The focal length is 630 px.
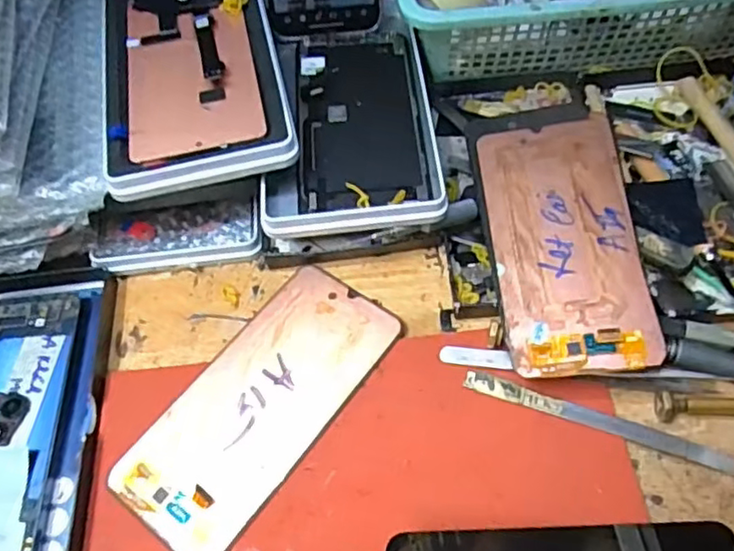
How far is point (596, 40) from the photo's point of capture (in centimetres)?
38.6

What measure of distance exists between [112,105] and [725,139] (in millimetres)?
355

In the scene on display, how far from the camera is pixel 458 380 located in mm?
313

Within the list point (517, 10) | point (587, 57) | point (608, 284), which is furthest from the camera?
point (587, 57)

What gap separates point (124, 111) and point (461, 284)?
0.20 metres

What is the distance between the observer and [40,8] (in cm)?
34.4

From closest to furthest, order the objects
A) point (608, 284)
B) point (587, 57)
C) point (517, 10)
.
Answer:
point (608, 284) → point (517, 10) → point (587, 57)

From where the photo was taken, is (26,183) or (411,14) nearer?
(26,183)

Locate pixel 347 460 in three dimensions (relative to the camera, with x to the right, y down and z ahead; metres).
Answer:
(-0.009, 0.088, 0.299)

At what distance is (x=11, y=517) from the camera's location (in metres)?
0.30

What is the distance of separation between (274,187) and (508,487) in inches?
7.70

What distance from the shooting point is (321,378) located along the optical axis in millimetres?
321

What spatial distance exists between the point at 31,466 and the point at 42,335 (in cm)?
7.3

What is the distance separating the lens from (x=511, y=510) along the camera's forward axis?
28.1 centimetres

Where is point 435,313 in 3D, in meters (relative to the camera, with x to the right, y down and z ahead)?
(0.037, 0.020, 0.342)

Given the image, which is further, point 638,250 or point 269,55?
point 269,55

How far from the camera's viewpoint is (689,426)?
300 mm

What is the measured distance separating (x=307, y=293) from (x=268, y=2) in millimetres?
188

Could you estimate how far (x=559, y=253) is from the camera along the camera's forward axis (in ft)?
1.06

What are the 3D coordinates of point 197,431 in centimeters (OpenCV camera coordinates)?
(-8.3, 7.6, 30.9)

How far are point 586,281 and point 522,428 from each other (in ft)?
0.26

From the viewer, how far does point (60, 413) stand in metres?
0.32
